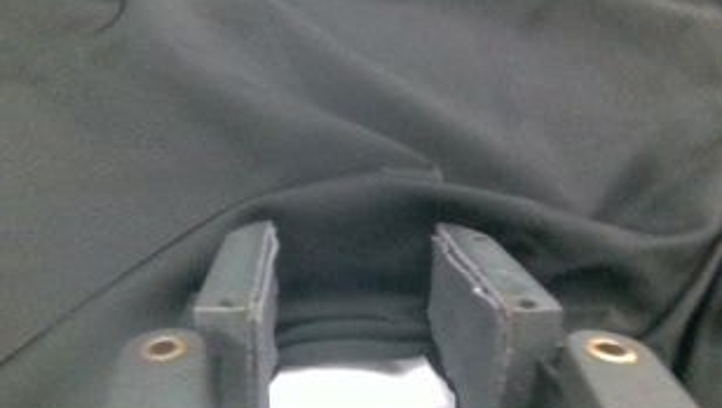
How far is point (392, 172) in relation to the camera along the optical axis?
0.119 m

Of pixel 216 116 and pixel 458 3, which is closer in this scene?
pixel 216 116

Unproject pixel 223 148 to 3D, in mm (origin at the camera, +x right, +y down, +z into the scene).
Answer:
(-33, -13, 119)

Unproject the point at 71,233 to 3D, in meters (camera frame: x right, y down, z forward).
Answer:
(-0.063, 0.006, 0.105)

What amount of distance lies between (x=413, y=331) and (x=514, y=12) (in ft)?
0.359

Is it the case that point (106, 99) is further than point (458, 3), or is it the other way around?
point (458, 3)

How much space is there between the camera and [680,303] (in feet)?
0.342

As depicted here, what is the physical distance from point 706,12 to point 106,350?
18.8 cm

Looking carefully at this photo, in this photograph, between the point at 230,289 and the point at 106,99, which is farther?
the point at 106,99

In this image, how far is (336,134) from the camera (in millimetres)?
123

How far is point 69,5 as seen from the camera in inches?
5.77

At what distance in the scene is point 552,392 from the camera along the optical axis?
6.9 centimetres

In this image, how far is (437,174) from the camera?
0.122 meters

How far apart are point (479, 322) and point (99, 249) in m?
0.077

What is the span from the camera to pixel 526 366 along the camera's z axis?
0.072 m

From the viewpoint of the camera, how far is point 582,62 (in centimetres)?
15.1

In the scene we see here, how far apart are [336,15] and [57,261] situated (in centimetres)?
10.3
